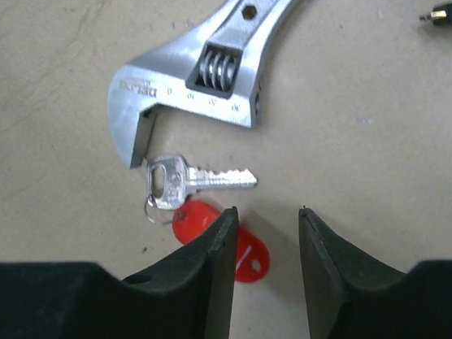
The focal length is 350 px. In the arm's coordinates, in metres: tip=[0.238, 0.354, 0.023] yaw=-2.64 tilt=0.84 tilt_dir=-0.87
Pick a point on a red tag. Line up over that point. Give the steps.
Red tag: at (196, 215)
Spot straight below the gripper: (272, 207)
Error right in the image ≈ -0.034 m
Error up in the image ≈ -0.003 m
Image right, in the arm's axes = (cos(yaw), sin(yaw)) = (cos(-2.64), sin(-2.64)) = (-0.877, -0.481)
Image up, in the arm's axes = (-sin(yaw), cos(yaw)) = (0.481, -0.877)
Move = error right · image right + error up · image up = -0.034 · (-0.877, -0.481) + (-0.003) · (0.481, -0.877) = (0.028, 0.019) m
Goal = tip + move = (0.238, 0.354) + (0.028, 0.019) = (0.266, 0.373) m
Distance to move = √(0.028² + 0.019²) = 0.034 m
Lined up before moving (within 0.02 m)? 0.034 ≥ 0.02, so no
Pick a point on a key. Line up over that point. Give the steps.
Key: at (186, 180)
Spot straight below the gripper: (272, 207)
Error right in the image ≈ -0.040 m
Error up in the image ≈ 0.012 m
Image right, in the arm's axes = (cos(yaw), sin(yaw)) = (cos(-2.64), sin(-2.64)) = (-0.877, -0.481)
Image up, in the arm's axes = (-sin(yaw), cos(yaw)) = (0.481, -0.877)
Move = error right · image right + error up · image up = -0.040 · (-0.877, -0.481) + 0.012 · (0.481, -0.877) = (0.041, 0.009) m
Goal = tip + move = (0.238, 0.354) + (0.041, 0.009) = (0.279, 0.363) m
Distance to move = √(0.041² + 0.009²) = 0.042 m
Lined up before moving (within 0.02 m)? 0.042 ≥ 0.02, so no
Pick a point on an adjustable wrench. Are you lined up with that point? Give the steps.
Adjustable wrench: at (198, 75)
Spot straight below the gripper: (272, 207)
Error right in the image ≈ -0.029 m
Error up in the image ≈ 0.057 m
Image right, in the arm's axes = (cos(yaw), sin(yaw)) = (cos(-2.64), sin(-2.64)) = (-0.877, -0.481)
Image up, in the arm's axes = (-sin(yaw), cos(yaw)) = (0.481, -0.877)
Move = error right · image right + error up · image up = -0.029 · (-0.877, -0.481) + 0.057 · (0.481, -0.877) = (0.053, -0.036) m
Goal = tip + move = (0.238, 0.354) + (0.053, -0.036) = (0.291, 0.318) m
Distance to move = √(0.053² + (-0.036)²) = 0.064 m
Lined up (within 0.02 m)? 0.064 ≥ 0.02, so no
